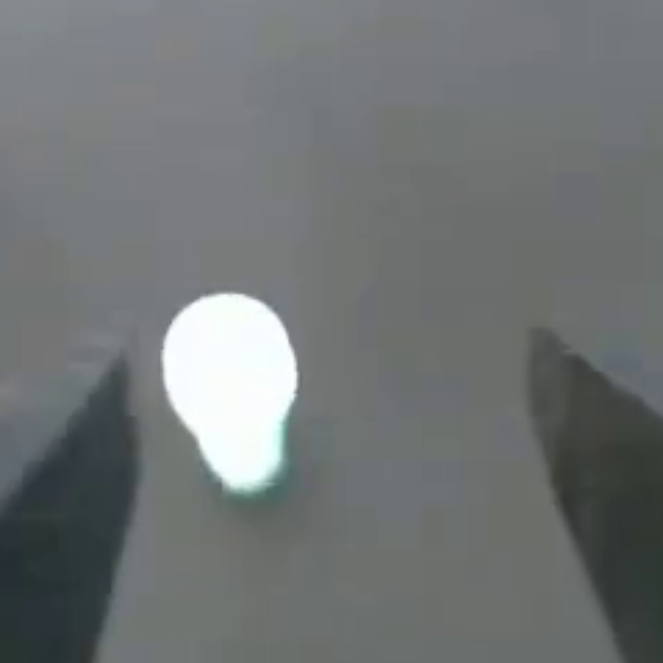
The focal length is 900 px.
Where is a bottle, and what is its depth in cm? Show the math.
Position in the image: (231, 386)
Endpoints: (167, 395), (295, 395)
Size in the image = 295 - 167 = 128 px
True size ≈ 2.7 cm
Depth = focal length · true size / size in the image = 900 · 2.7 / 128 = 19.0 cm
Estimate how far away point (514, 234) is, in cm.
27.6
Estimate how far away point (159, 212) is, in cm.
28.6
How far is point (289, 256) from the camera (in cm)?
27.6
